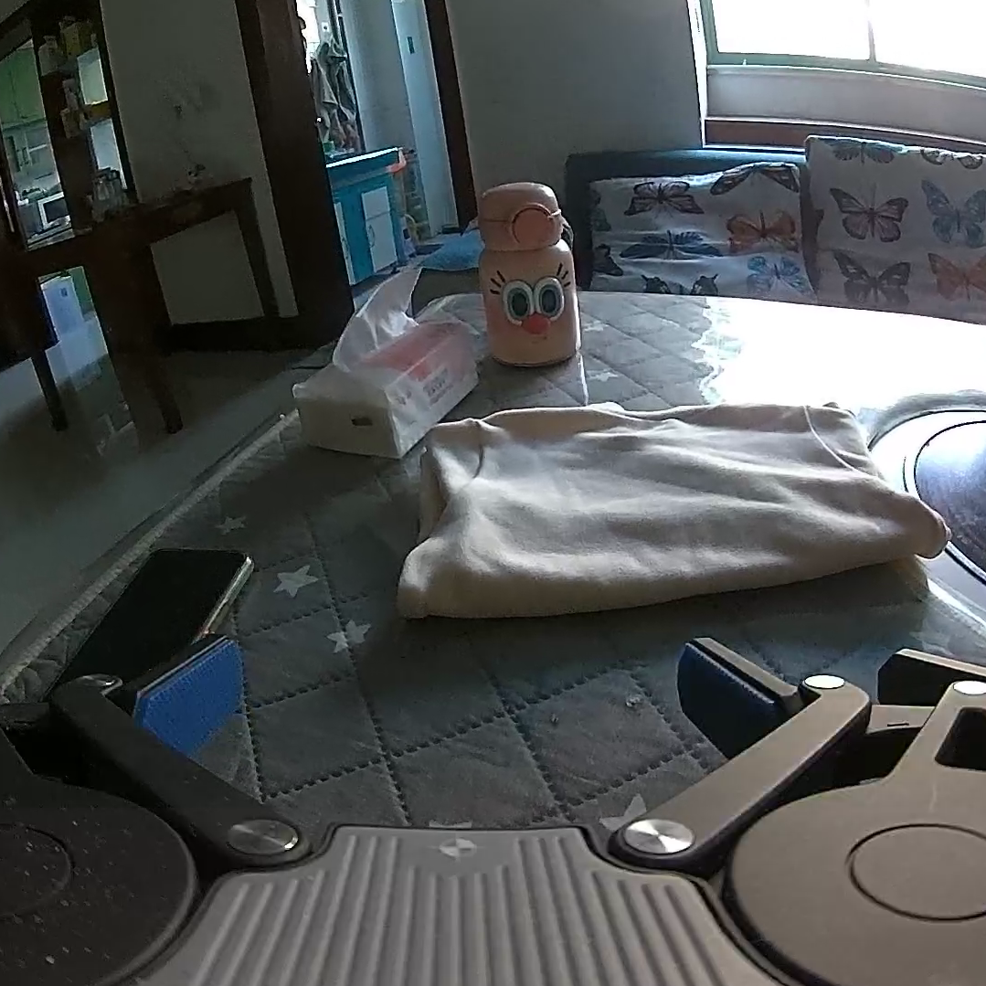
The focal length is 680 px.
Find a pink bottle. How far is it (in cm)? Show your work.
Pixel: (529, 282)
Opposite edges: (479, 281), (574, 267)
Apparent span = √((574 - 479)² + (281 - 267)²) = 96 px
True span ≈ 8.0 cm
Distance from the camera = focal length · true span / apparent span = 680 · 8.0 / 96 = 56.7 cm
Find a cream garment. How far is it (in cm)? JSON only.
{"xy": [600, 505], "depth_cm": 35.5}
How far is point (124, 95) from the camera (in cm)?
246.9
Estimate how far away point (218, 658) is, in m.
0.128
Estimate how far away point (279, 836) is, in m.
0.061
